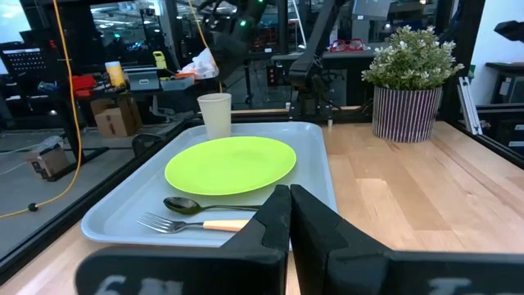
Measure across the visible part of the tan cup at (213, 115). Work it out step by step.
Physical span ≈ 6.7 cm
Edges: (203, 117), (230, 113)
Apparent span = √((230 − 203)² + (117 − 113)²) = 27 px
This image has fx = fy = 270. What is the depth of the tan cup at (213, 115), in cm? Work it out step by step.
Distance = focal length × physical span / apparent span = 270 × 6.7 / 27 = 67.0 cm
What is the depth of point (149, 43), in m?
3.384
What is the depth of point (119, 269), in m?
0.036
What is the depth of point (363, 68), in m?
1.005
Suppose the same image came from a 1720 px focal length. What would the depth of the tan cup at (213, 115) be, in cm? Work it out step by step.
Distance = focal length × physical span / apparent span = 1720 × 6.7 / 27 = 426.8 cm
